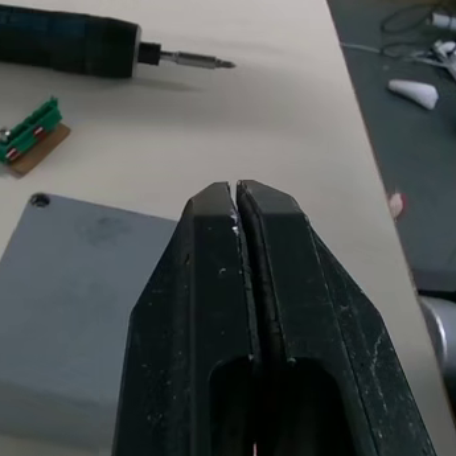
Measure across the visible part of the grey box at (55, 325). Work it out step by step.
Actual size ≈ 8.9 cm
Endpoints: (23, 436), (92, 204)
Size in pixels = √((92 − 23)² + (436 − 204)²) = 242 px
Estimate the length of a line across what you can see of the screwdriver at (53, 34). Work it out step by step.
Actual size ≈ 3.4 cm
Endpoints: (49, 66), (56, 12)
Size in pixels = √((56 − 49)² + (66 − 12)²) = 54 px
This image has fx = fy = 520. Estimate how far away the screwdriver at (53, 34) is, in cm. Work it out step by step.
Distance from the camera = focal length × actual size / size in pixels = 520 × 3.4 / 54 = 32.7 cm
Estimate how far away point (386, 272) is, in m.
0.280
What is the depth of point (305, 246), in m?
0.071
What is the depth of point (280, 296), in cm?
6.3
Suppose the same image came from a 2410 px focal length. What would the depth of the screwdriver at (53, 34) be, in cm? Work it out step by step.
Distance from the camera = focal length × actual size / size in pixels = 2410 × 3.4 / 54 = 151.7 cm
